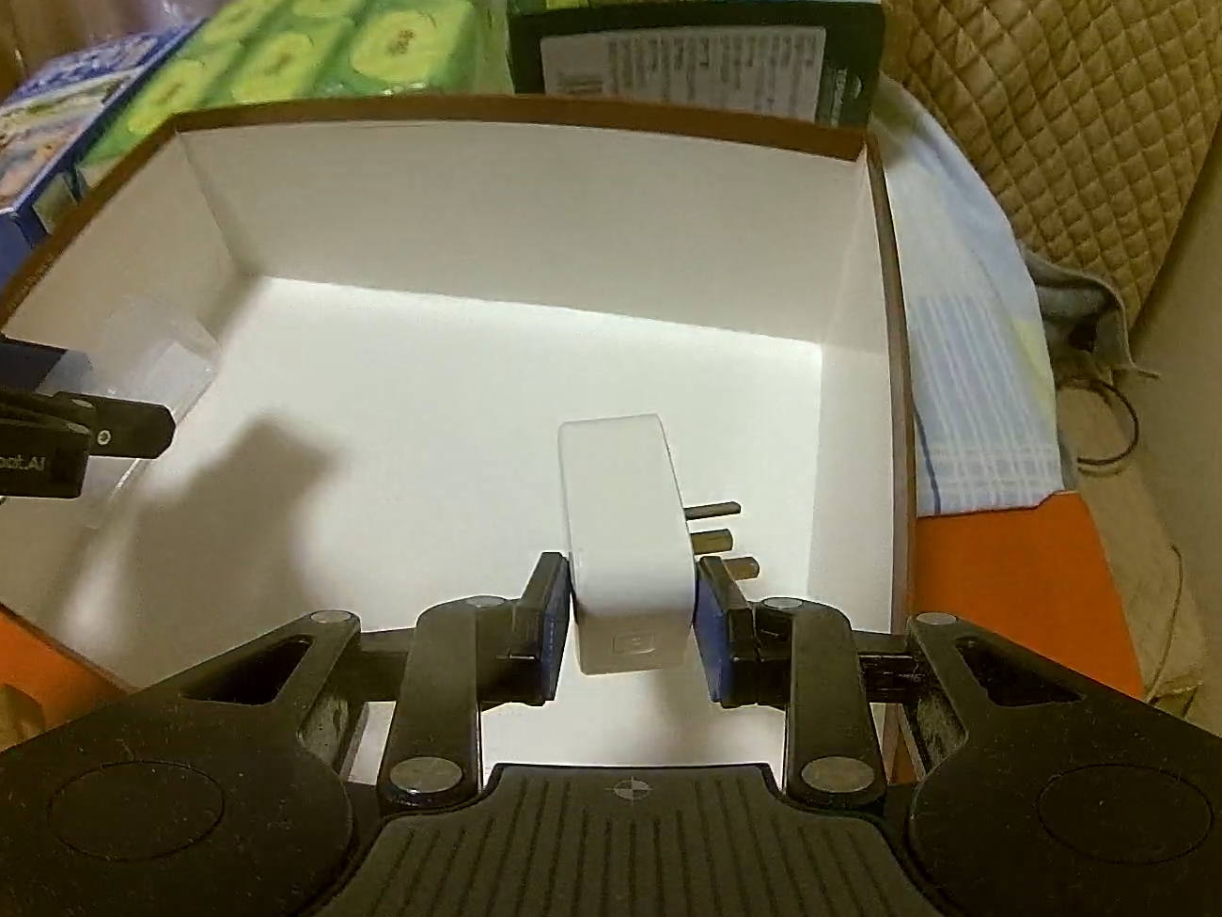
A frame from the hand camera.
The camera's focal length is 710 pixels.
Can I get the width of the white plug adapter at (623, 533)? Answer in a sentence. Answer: I'd estimate 0.9 inches.
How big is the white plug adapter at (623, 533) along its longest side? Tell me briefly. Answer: Somewhere around 2.2 inches.
